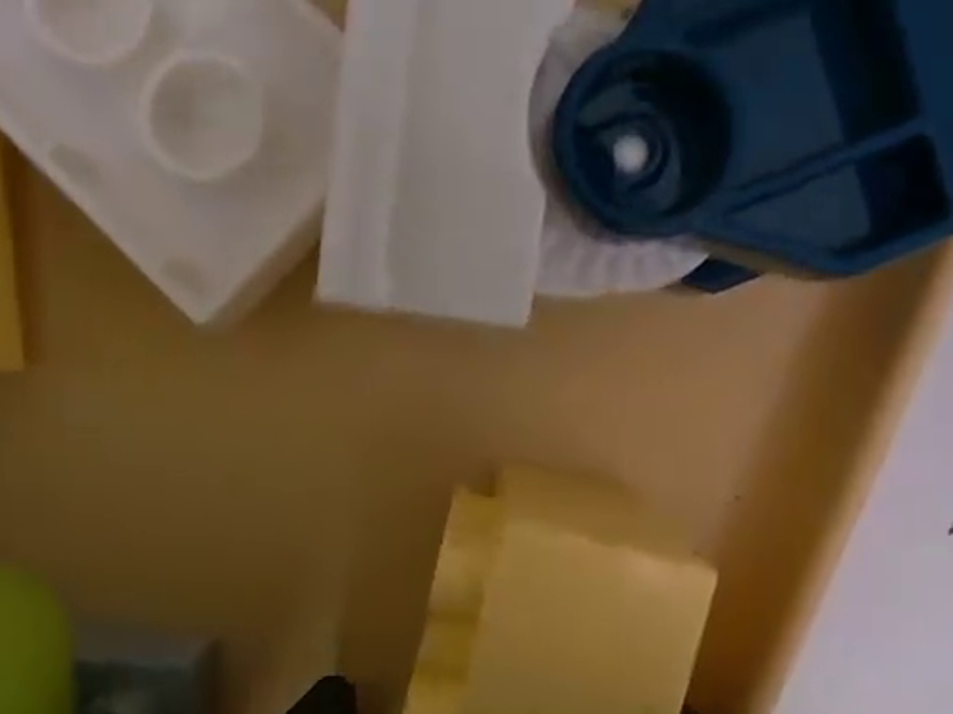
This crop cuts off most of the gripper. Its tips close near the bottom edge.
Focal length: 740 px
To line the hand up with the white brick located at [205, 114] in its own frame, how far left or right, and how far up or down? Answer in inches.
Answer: 1.2 to the left, then 2.7 up
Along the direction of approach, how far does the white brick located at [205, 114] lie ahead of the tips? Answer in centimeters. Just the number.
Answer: 1.3
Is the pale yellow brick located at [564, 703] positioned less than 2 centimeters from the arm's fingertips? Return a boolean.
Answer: False
